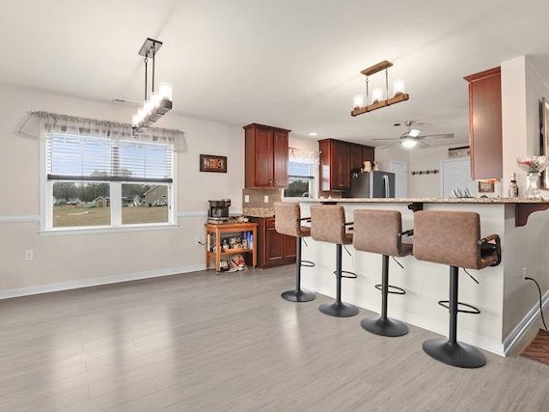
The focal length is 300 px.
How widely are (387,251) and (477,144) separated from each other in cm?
164

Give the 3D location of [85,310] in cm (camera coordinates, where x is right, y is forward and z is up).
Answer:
(-194, 310, -107)

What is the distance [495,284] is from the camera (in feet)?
7.28

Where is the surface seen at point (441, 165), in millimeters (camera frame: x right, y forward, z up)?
(3821, 6831, 926)

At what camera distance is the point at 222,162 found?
508 cm

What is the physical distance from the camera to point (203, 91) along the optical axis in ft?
11.8

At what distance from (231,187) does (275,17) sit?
3.29 meters

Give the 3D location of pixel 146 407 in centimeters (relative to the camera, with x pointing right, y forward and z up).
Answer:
(-70, 165, -111)

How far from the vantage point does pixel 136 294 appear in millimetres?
3606

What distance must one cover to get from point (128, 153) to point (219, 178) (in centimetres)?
141

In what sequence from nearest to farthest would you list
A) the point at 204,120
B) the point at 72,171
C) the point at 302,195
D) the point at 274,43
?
the point at 274,43
the point at 72,171
the point at 204,120
the point at 302,195

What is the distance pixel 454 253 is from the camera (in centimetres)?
196

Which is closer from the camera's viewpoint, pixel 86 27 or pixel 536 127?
pixel 86 27

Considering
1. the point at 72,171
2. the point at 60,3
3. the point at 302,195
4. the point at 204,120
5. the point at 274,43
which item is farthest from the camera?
the point at 302,195

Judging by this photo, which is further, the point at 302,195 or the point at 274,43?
the point at 302,195

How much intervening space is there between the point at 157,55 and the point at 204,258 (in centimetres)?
309

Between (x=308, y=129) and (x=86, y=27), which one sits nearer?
(x=86, y=27)

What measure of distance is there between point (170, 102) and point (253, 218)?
2915mm

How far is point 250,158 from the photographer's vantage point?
17.1ft

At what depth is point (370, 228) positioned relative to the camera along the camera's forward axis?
2444mm

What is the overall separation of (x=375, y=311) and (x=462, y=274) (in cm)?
92

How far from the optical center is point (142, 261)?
4.37 m

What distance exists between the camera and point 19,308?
3181 millimetres
